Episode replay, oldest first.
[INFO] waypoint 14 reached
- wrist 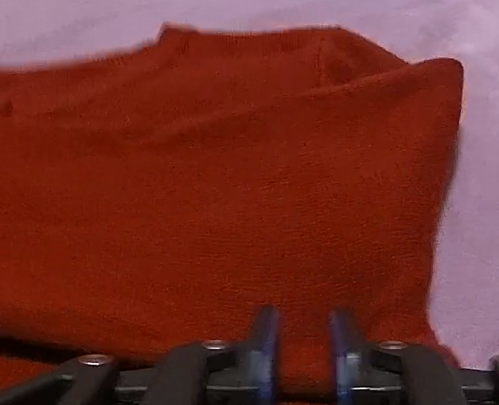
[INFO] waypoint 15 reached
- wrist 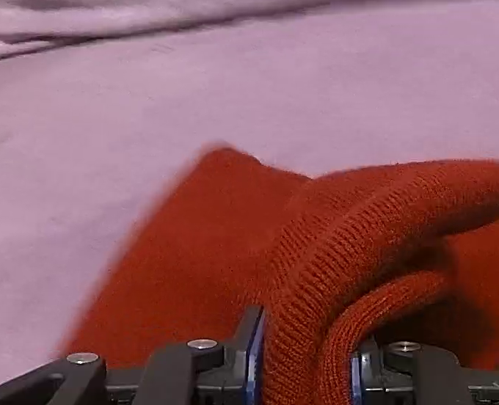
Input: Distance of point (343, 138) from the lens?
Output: Roughly 38.3 cm.
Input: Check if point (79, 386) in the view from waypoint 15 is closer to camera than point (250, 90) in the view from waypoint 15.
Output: Yes.
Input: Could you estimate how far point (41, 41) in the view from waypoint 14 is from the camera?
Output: Looks like 37.1 cm.
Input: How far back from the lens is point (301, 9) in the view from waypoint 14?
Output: Approximately 36.7 cm.
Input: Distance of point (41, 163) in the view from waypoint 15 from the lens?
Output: 48.2 cm or so.
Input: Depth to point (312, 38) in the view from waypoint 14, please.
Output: Roughly 28.0 cm from the viewpoint.
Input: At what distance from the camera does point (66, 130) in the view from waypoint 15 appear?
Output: 52.1 cm from the camera.
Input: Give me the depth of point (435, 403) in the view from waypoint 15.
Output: Roughly 7.5 cm.
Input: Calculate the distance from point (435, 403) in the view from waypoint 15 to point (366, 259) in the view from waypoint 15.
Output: Close to 5.7 cm.
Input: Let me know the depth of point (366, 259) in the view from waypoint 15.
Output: The camera is 13.0 cm from point (366, 259) in the view from waypoint 15.
